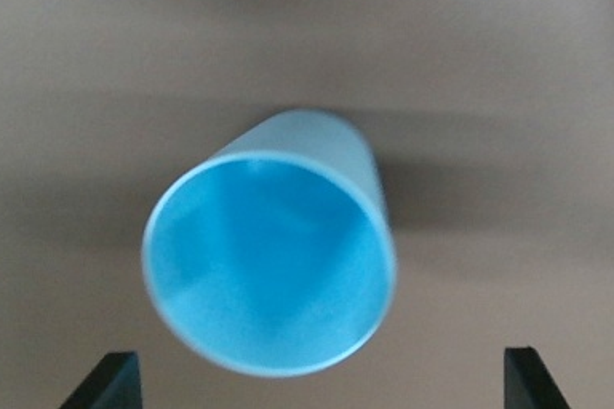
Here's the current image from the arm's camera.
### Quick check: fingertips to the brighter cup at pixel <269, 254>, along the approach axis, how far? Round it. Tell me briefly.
Approximately 9 centimeters.

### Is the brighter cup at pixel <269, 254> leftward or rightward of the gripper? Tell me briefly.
Looks like left.

